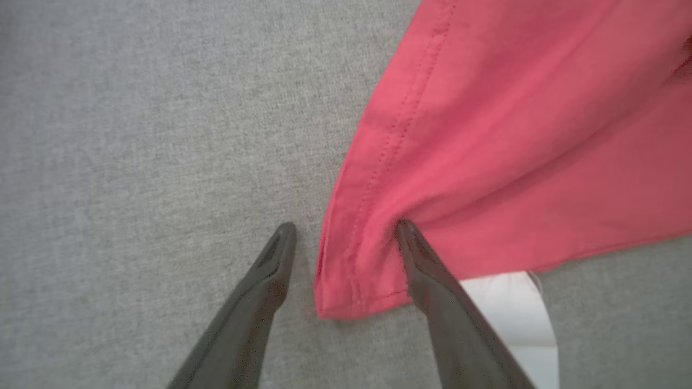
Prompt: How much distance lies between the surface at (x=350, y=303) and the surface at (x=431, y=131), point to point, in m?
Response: It comes to 0.073m.

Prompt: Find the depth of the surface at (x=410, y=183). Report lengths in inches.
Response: It's about 4.0in away.

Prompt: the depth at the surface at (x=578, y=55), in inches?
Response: That's 4.0in.

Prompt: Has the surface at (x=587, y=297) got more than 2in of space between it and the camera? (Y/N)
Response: Y

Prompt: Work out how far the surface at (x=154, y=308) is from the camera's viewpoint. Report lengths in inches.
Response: It's roughly 3.8in from the lens.

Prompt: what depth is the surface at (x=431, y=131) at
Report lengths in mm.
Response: 103mm or so.

